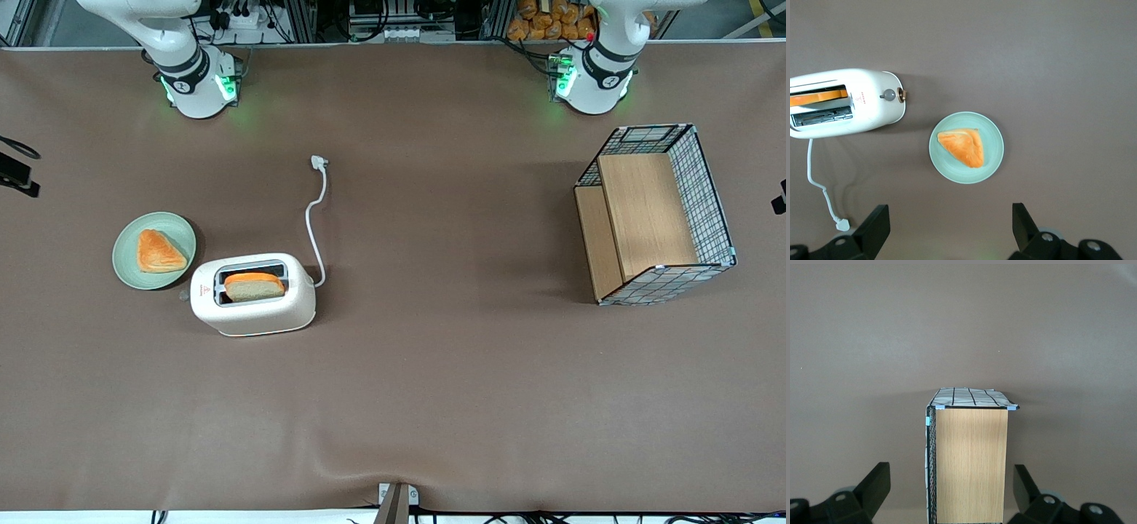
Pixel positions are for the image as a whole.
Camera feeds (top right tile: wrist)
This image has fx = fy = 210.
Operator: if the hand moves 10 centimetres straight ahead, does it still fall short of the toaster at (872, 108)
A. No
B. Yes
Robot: B.
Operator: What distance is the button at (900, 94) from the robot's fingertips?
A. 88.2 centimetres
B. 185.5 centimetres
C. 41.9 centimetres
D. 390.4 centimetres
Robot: C.
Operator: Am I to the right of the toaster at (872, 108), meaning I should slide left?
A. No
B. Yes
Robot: B.
